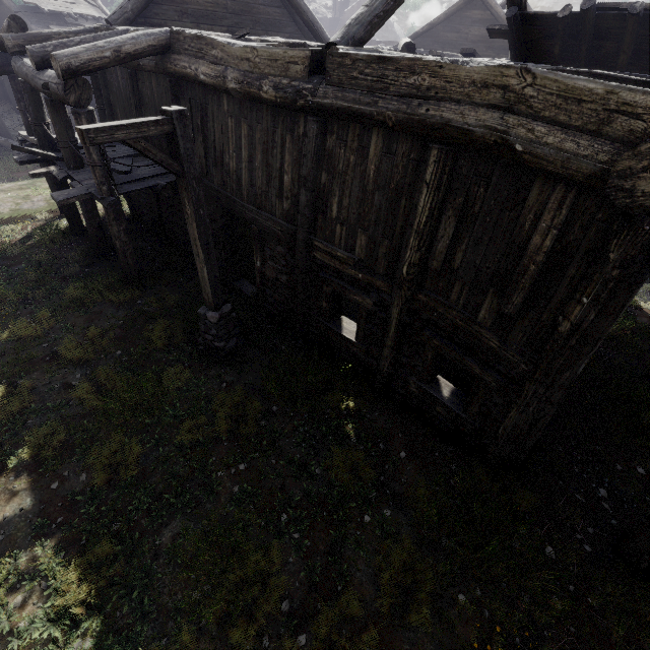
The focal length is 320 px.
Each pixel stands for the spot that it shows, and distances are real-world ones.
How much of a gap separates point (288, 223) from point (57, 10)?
907 inches

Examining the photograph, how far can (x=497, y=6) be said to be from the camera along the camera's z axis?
51.0 ft

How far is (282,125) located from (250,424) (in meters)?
5.65

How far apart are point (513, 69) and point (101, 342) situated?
29.2ft

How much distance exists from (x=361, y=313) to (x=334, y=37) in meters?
4.59

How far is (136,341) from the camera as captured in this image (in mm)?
7840

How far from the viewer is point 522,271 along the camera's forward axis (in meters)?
4.10

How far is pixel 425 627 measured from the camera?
3.98m

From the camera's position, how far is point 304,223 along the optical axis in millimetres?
6418

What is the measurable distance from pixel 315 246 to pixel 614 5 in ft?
28.5

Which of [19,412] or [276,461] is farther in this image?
[19,412]

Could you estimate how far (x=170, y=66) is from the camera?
7.36 meters

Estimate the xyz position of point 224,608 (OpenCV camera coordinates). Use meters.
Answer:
(-1.25, 3.53, 4.05)

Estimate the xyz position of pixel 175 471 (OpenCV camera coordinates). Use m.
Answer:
(-2.50, 2.45, 5.43)

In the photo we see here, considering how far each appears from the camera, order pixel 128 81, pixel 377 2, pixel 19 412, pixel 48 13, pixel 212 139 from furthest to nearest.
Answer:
pixel 48 13, pixel 128 81, pixel 212 139, pixel 19 412, pixel 377 2

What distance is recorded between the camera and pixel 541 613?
4.21 metres

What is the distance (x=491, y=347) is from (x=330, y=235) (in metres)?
3.44

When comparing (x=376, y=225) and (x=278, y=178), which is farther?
(x=278, y=178)

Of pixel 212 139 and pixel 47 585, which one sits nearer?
pixel 47 585

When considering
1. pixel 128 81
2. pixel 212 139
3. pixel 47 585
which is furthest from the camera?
pixel 128 81

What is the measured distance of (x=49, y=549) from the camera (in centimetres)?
456

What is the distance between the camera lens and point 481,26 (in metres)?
16.3

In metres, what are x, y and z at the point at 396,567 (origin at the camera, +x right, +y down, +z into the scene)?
(0.99, 3.33, 4.47)
